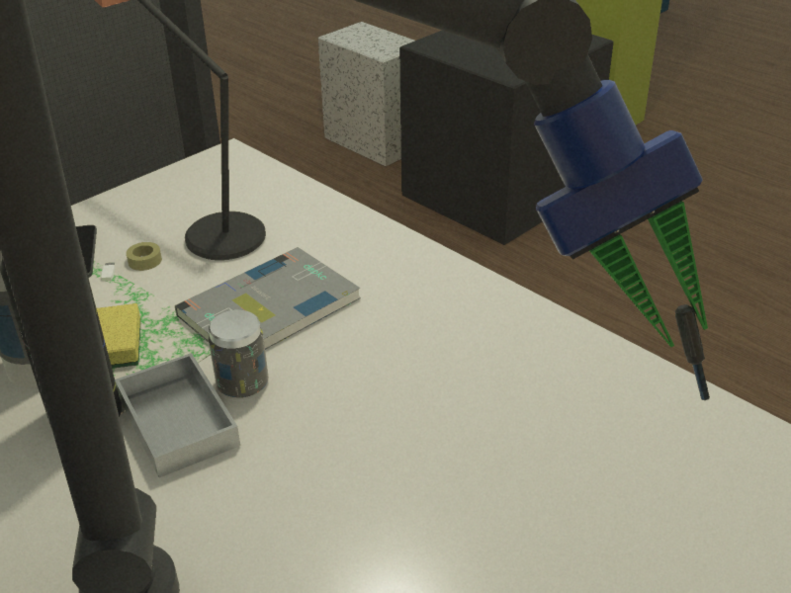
Please check if the jar at (237, 354)'s width goes beyond 0.05 metres.
yes
Which is nearest the camera out of the roll of tape at (148, 254) and the jar at (237, 354)? Use a full sentence.
Between the jar at (237, 354) and the roll of tape at (148, 254), the nearer to the camera turns out to be the jar.
How far from the camera would you say the book at (274, 296) is? Use a full sentence.
Relative to the camera, the book at (274, 296) sits at a depth of 1.34 metres.
Tell me the actual length of the jar at (237, 354). Use a full sentence.
The actual length of the jar at (237, 354) is close to 0.11 metres.
